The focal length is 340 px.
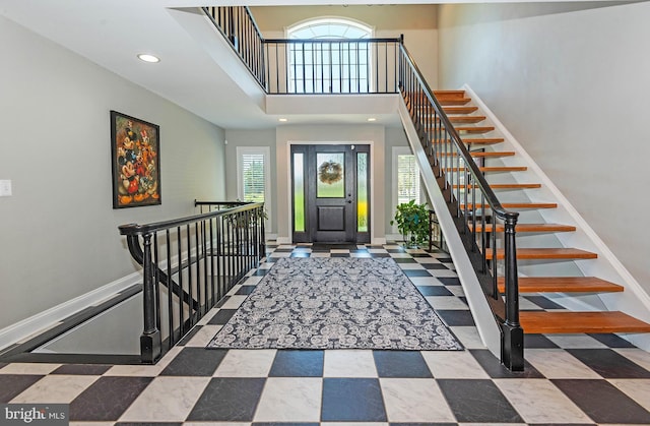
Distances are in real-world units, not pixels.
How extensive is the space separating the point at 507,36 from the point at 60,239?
5.26 meters

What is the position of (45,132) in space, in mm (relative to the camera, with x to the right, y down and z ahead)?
(-2247, -644, 2760)

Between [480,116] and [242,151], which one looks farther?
[242,151]

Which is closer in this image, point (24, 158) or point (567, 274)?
point (24, 158)

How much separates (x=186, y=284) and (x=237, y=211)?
168 centimetres

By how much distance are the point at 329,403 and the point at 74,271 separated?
2680mm

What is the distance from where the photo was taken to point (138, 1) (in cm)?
220

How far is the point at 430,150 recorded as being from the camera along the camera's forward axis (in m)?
3.77

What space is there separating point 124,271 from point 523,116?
4.82 metres

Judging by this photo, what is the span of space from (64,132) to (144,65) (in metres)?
0.99

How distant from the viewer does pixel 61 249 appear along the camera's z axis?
294 centimetres

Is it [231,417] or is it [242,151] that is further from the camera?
[242,151]

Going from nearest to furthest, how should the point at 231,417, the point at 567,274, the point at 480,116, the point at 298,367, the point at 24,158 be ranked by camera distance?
the point at 231,417
the point at 298,367
the point at 24,158
the point at 567,274
the point at 480,116

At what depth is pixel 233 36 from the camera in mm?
4051

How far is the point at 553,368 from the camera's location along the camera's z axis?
6.68ft

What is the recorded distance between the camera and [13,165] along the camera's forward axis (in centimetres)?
249

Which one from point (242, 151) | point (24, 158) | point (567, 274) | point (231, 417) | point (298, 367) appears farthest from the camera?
point (242, 151)

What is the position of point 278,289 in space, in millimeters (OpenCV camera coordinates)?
(-492, 811, 3658)

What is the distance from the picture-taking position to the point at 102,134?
345 cm

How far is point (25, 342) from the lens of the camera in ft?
8.08

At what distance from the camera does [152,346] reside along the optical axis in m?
2.11

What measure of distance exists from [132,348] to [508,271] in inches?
146

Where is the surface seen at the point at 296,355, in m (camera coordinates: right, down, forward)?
(-0.19, 0.93, 2.24)
